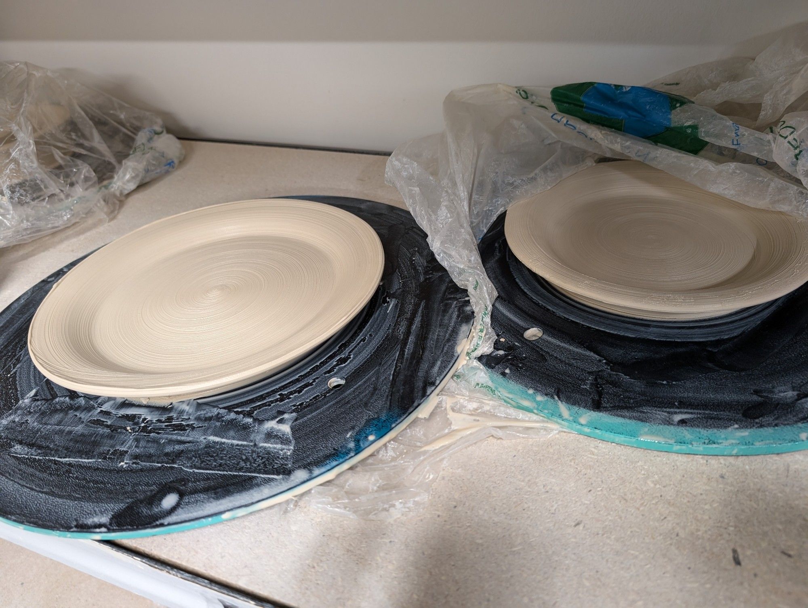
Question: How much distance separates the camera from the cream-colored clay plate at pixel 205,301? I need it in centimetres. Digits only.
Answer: 41.9

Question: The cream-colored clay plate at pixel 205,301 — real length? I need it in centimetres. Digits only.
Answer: 21.5

